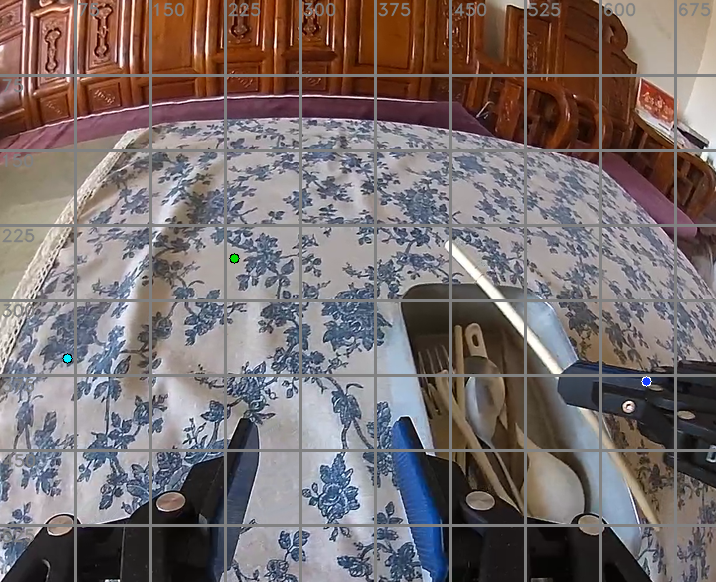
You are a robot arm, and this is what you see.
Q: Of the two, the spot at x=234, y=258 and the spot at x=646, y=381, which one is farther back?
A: the spot at x=234, y=258
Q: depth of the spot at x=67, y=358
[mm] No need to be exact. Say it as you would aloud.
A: two hundred twenty-nine millimetres
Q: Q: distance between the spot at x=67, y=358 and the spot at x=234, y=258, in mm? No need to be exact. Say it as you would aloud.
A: one hundred seventy millimetres
